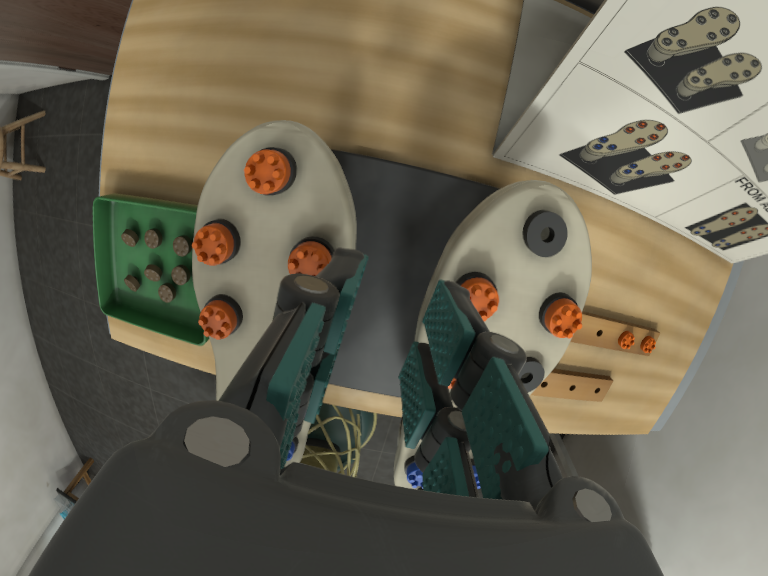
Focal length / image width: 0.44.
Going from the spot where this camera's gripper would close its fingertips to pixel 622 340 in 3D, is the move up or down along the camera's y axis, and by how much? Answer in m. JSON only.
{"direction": "down", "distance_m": 0.044}

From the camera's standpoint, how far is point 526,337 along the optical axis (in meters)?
0.195

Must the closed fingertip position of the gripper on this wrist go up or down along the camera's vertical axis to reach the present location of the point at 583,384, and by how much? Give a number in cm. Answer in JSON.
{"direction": "down", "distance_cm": 10.3}

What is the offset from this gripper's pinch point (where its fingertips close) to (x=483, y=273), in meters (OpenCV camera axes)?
(0.054, -0.028, 0.053)

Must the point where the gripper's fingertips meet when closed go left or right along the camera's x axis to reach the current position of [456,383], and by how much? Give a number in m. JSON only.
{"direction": "right", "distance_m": 0.022}

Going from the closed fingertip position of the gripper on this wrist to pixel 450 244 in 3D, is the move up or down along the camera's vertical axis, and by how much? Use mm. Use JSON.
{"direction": "up", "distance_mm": 45}

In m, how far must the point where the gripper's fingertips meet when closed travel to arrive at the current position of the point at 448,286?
0.032

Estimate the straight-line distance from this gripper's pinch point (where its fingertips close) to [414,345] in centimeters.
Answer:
2.2

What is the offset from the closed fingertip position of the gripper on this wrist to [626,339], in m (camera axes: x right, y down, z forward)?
(0.296, 0.043, 0.213)

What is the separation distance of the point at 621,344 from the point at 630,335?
0.053 feet

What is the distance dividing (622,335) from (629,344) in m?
0.018

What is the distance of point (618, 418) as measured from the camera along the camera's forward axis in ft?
1.352

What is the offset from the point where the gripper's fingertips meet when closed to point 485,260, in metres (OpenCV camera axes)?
(0.055, -0.035, 0.051)

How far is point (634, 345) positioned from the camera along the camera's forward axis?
0.353 metres

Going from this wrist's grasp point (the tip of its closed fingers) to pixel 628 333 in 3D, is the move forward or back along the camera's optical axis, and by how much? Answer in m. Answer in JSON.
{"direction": "forward", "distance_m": 0.211}

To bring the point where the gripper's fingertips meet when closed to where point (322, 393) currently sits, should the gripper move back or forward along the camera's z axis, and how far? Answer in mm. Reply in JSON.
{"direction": "back", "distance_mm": 24}

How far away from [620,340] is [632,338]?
1.6cm

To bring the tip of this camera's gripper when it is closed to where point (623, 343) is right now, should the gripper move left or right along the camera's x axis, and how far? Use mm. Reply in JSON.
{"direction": "right", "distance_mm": 293}

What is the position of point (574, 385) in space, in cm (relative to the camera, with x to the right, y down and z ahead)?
(24.4, 12.5, 37.8)

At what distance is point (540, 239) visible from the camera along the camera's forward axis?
0.167 metres
